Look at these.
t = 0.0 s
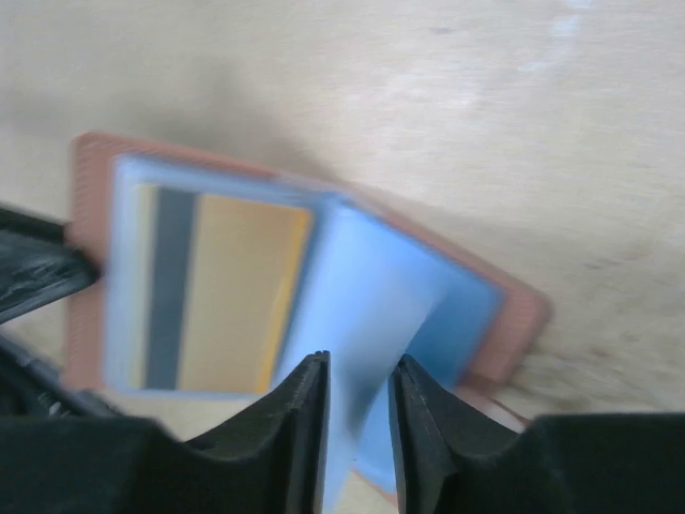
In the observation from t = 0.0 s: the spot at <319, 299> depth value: 17 centimetres
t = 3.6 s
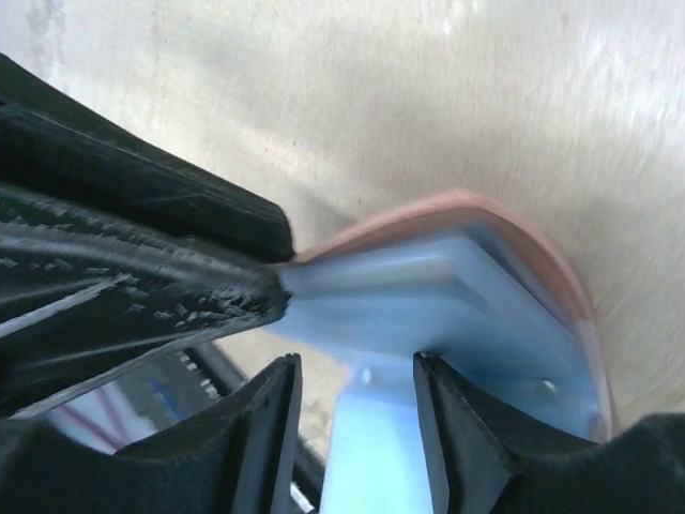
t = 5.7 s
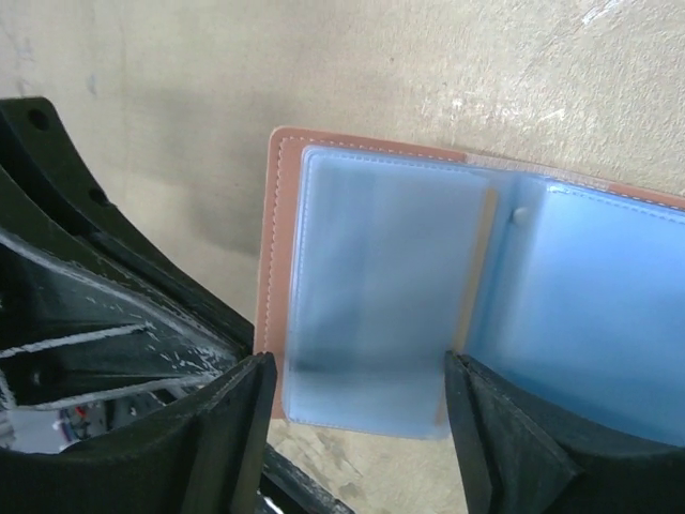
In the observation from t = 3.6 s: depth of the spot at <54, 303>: 10 centimetres
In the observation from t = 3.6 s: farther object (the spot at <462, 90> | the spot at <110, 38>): the spot at <110, 38>
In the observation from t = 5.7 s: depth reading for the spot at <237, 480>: 10 centimetres
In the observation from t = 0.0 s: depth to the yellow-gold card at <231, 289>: 16 centimetres
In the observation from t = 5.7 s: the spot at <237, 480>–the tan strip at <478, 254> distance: 8 centimetres
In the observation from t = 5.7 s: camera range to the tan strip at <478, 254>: 13 centimetres
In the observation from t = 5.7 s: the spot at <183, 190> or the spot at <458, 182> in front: the spot at <458, 182>
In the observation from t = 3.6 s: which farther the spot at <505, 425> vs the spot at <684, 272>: the spot at <684, 272>
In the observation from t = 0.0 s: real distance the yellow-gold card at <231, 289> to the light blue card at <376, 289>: 5 centimetres
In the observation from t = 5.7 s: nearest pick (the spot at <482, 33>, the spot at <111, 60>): the spot at <482, 33>
